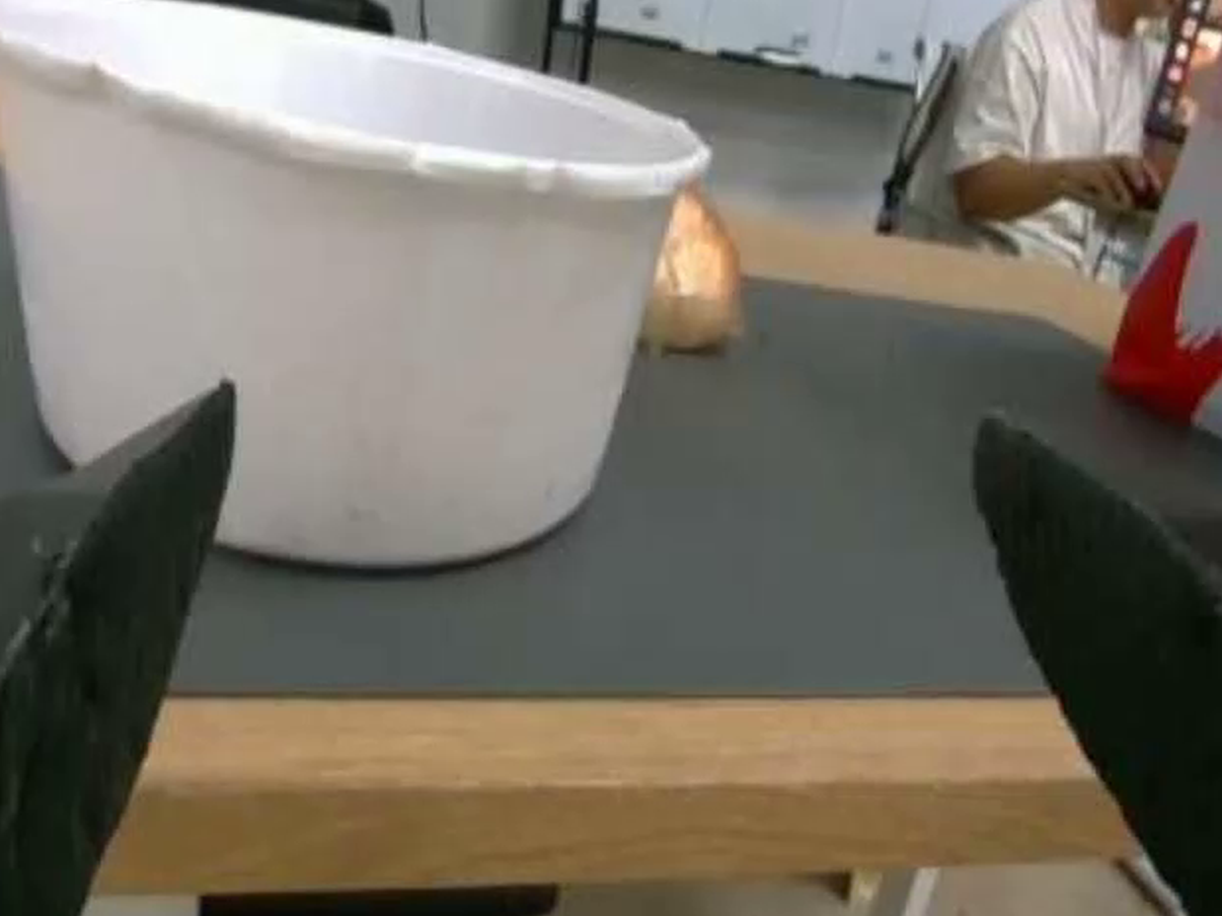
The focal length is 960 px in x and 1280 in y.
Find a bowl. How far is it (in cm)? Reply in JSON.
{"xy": [328, 306], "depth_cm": 24.0}
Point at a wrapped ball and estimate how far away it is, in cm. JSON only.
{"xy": [695, 295], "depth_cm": 47.5}
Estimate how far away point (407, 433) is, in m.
0.263
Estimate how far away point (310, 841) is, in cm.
23.1
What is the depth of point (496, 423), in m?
0.275
